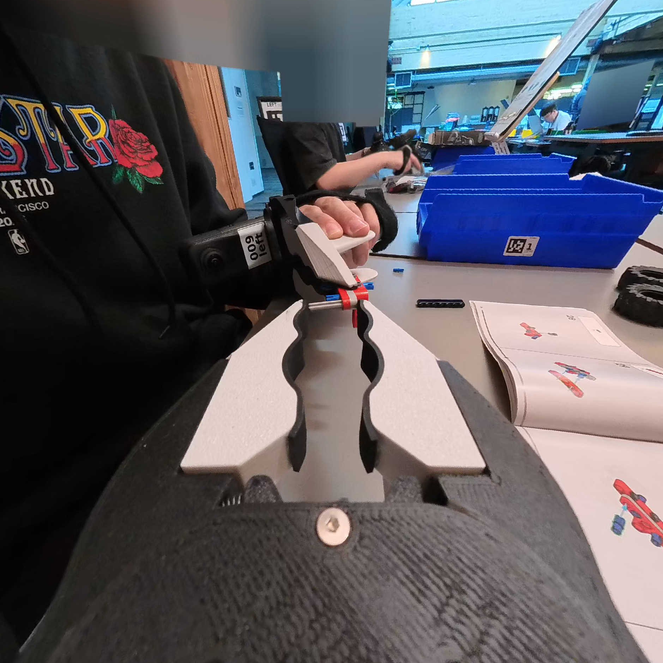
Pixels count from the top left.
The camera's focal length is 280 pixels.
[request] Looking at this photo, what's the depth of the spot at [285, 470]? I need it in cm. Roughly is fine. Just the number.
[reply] 8
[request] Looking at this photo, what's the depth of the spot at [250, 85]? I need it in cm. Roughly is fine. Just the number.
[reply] 426
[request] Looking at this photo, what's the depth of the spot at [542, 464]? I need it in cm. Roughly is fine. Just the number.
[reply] 6
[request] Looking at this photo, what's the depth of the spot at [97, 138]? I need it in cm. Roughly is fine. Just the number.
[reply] 24
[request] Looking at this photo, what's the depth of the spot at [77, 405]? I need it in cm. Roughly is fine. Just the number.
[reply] 22
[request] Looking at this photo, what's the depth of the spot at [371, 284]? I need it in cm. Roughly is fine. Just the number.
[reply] 18
